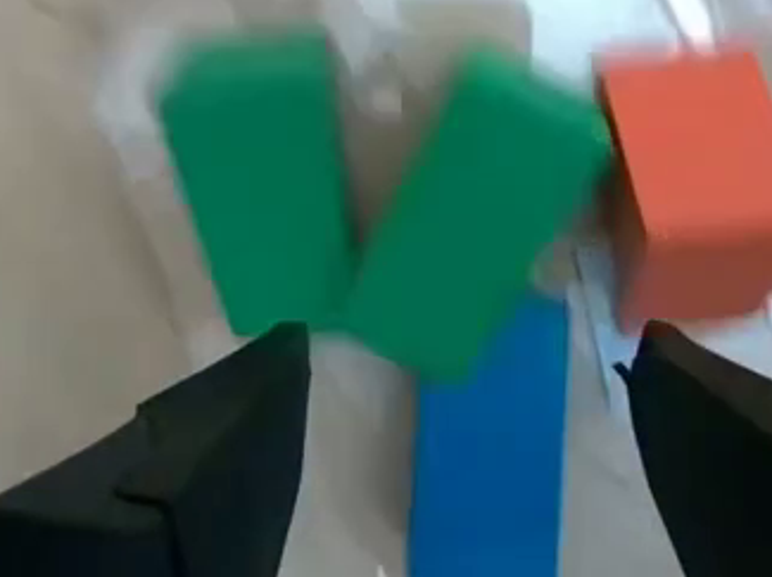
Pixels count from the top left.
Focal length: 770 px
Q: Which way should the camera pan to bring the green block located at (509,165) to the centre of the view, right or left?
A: right
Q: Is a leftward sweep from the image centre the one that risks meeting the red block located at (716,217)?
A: no
